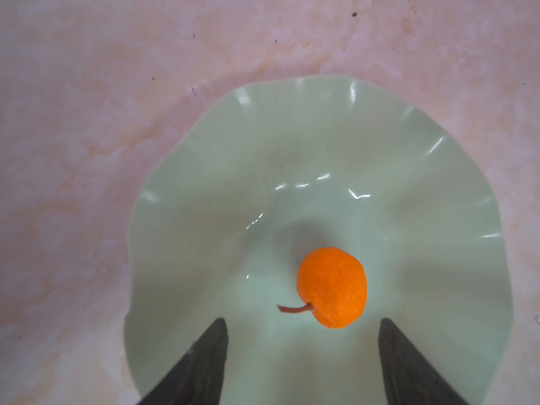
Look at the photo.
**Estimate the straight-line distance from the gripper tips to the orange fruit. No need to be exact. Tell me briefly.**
It measures 2 inches.

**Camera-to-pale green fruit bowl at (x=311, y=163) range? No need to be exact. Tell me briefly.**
7 inches.

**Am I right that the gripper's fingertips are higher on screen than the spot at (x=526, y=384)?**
Yes.

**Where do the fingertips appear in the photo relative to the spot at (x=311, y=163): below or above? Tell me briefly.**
In the photo, the fingertips are below the spot at (x=311, y=163).

